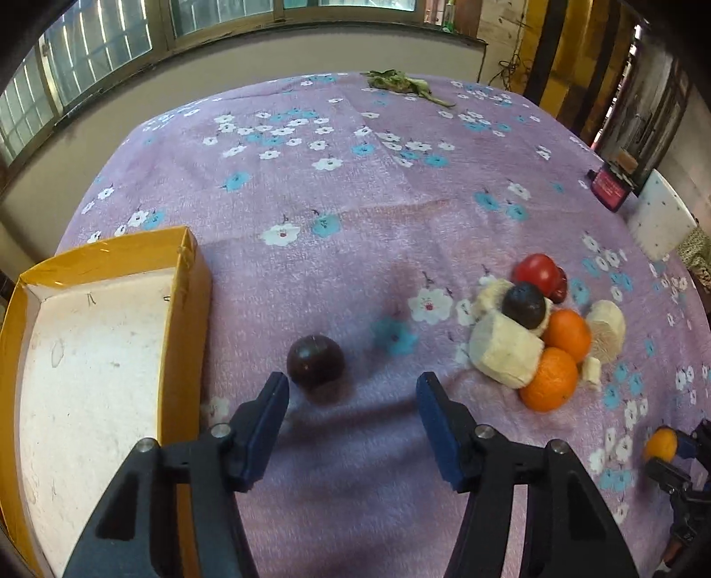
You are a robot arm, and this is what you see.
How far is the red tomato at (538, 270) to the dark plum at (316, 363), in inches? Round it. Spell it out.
six inches
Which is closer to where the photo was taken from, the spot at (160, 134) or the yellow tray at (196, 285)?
the yellow tray at (196, 285)
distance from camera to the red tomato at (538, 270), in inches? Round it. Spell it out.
five inches
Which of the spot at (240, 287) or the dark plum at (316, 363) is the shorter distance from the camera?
the dark plum at (316, 363)
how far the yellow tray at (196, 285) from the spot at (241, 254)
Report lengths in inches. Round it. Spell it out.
two inches
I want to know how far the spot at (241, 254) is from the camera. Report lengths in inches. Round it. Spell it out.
seven inches
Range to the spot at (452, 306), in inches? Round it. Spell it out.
six inches
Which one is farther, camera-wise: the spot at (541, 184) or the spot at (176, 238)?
the spot at (541, 184)
